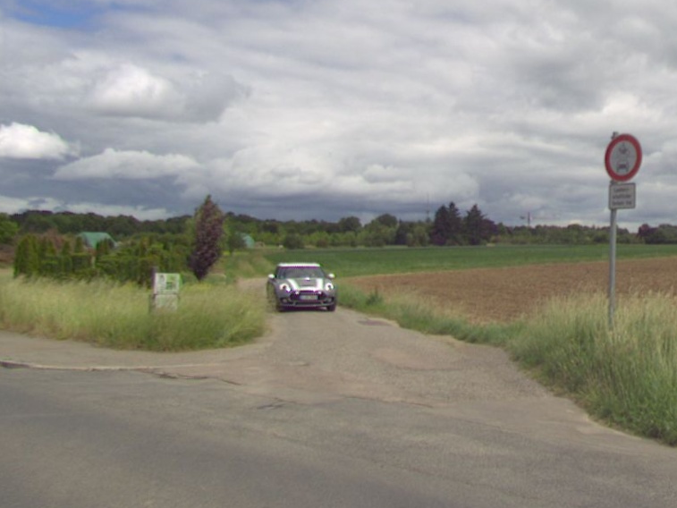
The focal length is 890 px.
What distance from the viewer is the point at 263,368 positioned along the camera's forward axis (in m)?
13.1

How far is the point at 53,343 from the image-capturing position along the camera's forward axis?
54.2 ft

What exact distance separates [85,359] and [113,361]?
0.51 m

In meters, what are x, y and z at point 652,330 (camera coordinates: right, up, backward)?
(3.40, -0.82, -9.31)

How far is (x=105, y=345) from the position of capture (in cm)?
1604

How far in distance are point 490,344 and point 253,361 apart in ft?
13.5

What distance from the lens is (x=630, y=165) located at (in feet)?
34.1

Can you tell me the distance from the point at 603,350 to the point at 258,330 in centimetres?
853

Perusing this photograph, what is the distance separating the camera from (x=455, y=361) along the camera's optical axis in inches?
510

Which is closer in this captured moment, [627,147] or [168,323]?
[627,147]

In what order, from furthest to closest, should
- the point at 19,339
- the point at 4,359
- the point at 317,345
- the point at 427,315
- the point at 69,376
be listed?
the point at 427,315, the point at 19,339, the point at 317,345, the point at 4,359, the point at 69,376

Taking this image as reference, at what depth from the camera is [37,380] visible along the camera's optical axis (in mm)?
12261

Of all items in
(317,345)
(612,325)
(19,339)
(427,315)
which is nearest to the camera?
(612,325)

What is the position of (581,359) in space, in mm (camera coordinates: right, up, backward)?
(2807, -1204, -10069)

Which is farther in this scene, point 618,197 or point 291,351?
point 291,351

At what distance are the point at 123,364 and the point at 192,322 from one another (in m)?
2.22

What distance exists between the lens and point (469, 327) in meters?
18.6

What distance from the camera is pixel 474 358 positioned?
13.3 meters

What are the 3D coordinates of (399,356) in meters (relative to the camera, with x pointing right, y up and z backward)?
(0.95, -1.50, -13.71)

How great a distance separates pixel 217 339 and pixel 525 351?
19.8ft

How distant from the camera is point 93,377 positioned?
1263 centimetres

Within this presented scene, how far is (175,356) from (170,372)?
5.89 feet

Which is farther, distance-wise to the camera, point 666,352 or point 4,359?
point 4,359
